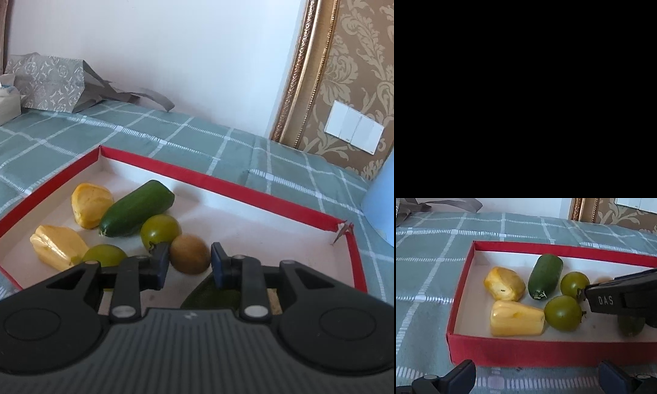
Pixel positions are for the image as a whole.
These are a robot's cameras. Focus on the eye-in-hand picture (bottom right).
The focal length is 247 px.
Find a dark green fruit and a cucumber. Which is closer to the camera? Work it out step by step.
Dark green fruit: at (631, 326), depth ≈ 24.6 cm
Cucumber: at (545, 276), depth ≈ 27.3 cm
Depths: 24.6 < 27.3
Answer: dark green fruit
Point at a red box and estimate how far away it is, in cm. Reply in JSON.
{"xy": [567, 349], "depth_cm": 18.4}
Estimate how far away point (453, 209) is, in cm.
55.9
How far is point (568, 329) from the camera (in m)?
0.228
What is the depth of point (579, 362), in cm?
19.7
